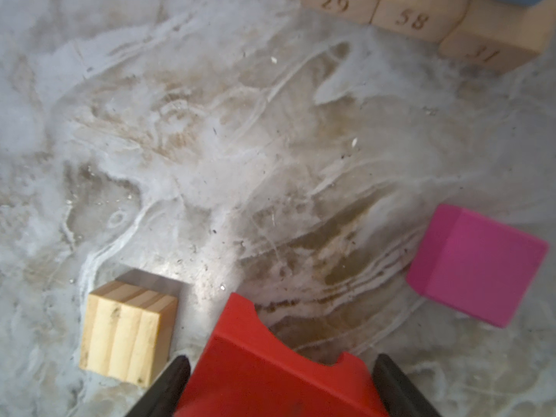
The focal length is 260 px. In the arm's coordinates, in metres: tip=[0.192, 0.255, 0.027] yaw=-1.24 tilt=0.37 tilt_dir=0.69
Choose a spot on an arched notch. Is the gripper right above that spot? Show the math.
Arched notch: pixel (278, 391)
Spot straight below the gripper: (279, 369)
Gap right in the image ≈ 0.003 m
Gap up in the image ≈ 0.009 m (as if seen from straight overhead; perspective puts the point's pixel below the landing spot)
Image right, in the arm's axes = (cos(yaw), sin(yaw)) = (cos(-1.24), sin(-1.24)) = (0.325, -0.946)
Image up, in the arm's axes = (-sin(yaw), cos(yaw)) = (0.946, 0.325)
Move = gap right × image right + gap up × image up = 0.003 × (0.325, -0.946) + 0.009 × (0.946, 0.325) = (0.009, 0.000) m
New position = tip + move = (0.192, 0.255) + (0.009, 0.000) = (0.201, 0.255) m
Length of the move = √(0.009² + 0.000²) = 0.009 m
Lined up (within 0.02 m)? 0.009 < 0.02, so yes
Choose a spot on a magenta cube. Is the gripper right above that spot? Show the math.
Magenta cube: pixel (479, 263)
Spot straight below the gripper: (279, 369)
Gap right in the image ≈ 0.065 m
Gap up in the image ≈ 0.038 m
Image right, in the arm's axes = (cos(yaw), sin(yaw)) = (cos(-1.24), sin(-1.24)) = (0.325, -0.946)
Image up, in the arm's axes = (-sin(yaw), cos(yaw)) = (0.946, 0.325)
Move = gap right × image right + gap up × image up = 0.065 × (0.325, -0.946) + 0.038 × (0.946, 0.325) = (0.057, -0.049) m
New position = tip + move = (0.192, 0.255) + (0.057, -0.049) = (0.249, 0.206) m
Length of the move = √(0.057² + (-0.049)²) = 0.075 m
Lined up (within 0.02 m)? 0.075 ≥ 0.02, so no
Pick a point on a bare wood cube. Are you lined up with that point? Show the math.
Bare wood cube: pixel (128, 332)
Spot straight below the gripper: (279, 369)
Gap right in the image ≈ -0.057 m
Gap up in the image ≈ 0.011 m
Image right, in the arm's axes = (cos(yaw), sin(yaw)) = (cos(-1.24), sin(-1.24)) = (0.325, -0.946)
Image up, in the arm's axes = (-sin(yaw), cos(yaw)) = (0.946, 0.325)
Move = gap right × image right + gap up × image up = -0.057 × (0.325, -0.946) + 0.011 × (0.946, 0.325) = (-0.008, 0.057) m
New position = tip + move = (0.192, 0.255) + (-0.008, 0.057) = (0.184, 0.312) m
Length of the move = √((-0.008)² + 0.057²) = 0.058 m
Lined up (within 0.02 m)? 0.058 ≥ 0.02, so no
